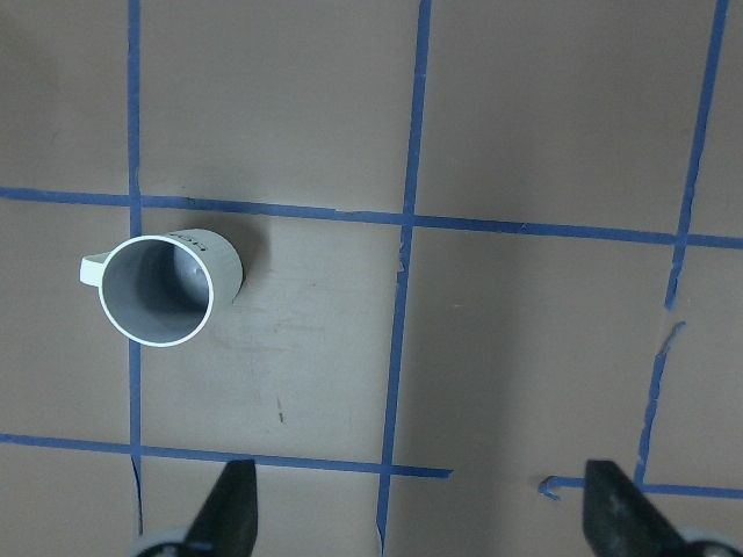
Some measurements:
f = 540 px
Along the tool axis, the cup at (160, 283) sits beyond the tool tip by 12 in.
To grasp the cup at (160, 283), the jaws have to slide left.
